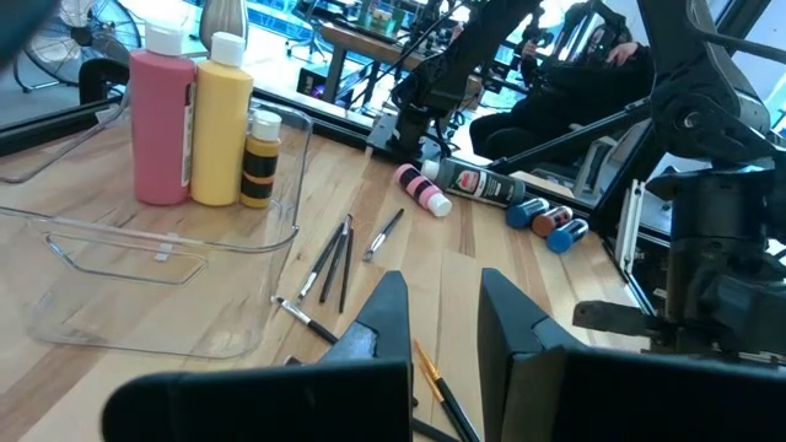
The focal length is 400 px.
Edge to edge, the ochre paint bottle at (x=263, y=143) spans 3.1 cm.
The overall length of the ochre paint bottle at (x=263, y=143) works out to 10.3 cm.
